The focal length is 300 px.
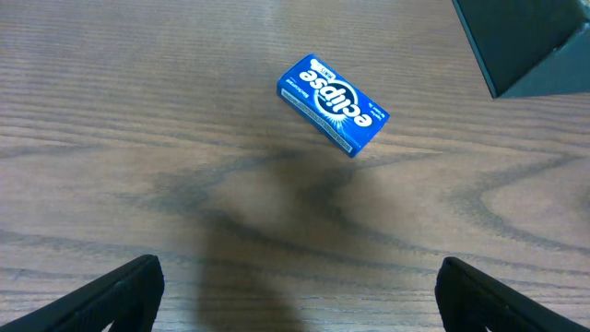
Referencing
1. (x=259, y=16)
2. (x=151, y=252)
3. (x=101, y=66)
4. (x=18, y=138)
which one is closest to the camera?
(x=151, y=252)

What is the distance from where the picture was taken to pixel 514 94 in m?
0.243

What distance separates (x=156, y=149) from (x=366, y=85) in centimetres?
16.9

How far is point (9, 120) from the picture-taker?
212 millimetres

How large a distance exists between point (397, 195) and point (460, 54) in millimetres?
149

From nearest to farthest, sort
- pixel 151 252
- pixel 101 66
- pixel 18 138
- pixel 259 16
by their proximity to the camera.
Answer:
pixel 151 252, pixel 18 138, pixel 101 66, pixel 259 16

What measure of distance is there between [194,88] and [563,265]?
0.293 m

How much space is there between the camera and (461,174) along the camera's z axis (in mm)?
221

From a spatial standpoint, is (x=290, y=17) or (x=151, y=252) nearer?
(x=151, y=252)

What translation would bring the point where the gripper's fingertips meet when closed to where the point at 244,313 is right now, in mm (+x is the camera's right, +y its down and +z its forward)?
(-31, 54, 84)

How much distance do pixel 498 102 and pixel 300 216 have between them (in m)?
0.191

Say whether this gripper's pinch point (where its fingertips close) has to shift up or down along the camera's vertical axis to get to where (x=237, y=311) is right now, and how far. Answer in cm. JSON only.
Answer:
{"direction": "down", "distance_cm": 5.3}

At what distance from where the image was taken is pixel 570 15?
7.32 inches

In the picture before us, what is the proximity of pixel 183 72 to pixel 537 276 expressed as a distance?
0.965ft

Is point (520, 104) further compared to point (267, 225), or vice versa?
point (520, 104)

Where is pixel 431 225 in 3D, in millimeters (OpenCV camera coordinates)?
(93, 41, 206)

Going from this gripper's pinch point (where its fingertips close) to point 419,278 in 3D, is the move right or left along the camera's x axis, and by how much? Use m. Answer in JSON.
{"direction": "right", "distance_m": 0.080}

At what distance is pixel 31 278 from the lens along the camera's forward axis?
177 millimetres

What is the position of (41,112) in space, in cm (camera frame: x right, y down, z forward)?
(-18.6, -4.0, 21.6)

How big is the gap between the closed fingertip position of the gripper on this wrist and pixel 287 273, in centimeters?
9.9

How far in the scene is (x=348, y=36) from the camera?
26.2cm

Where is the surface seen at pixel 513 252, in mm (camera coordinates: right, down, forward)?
(148, 59, 203)

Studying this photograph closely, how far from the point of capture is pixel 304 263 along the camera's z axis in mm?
192

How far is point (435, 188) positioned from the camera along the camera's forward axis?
0.216 meters

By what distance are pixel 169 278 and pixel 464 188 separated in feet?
0.690

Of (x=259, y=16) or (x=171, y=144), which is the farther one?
(x=259, y=16)

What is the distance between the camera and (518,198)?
0.217 meters
